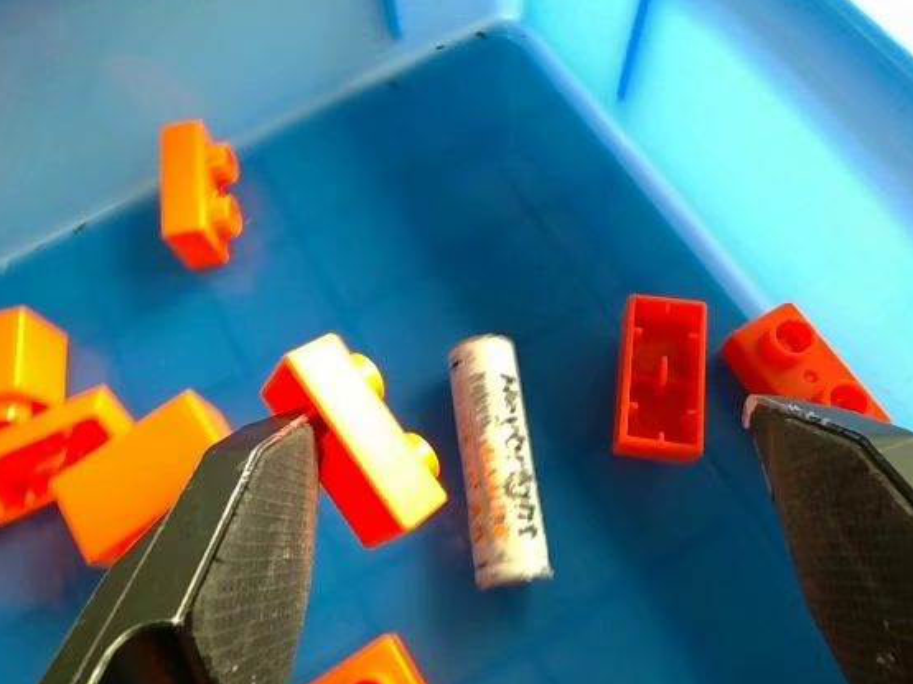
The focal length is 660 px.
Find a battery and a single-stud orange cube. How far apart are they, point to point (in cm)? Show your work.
Battery: at (510, 548), depth ≈ 11.6 cm
Single-stud orange cube: at (198, 168), depth ≈ 15.0 cm
Gap in the image plane ≈ 10.5 cm
Depth gap = 15.0 - 11.6 = 3.4 cm
Distance = sqrt(gap in the image plane^2 + depth gap^2) = sqrt(10.5^2 + 3.4^2) = 11.0 cm
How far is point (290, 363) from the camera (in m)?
0.097
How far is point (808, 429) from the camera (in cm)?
8.3
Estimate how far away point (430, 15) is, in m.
0.168
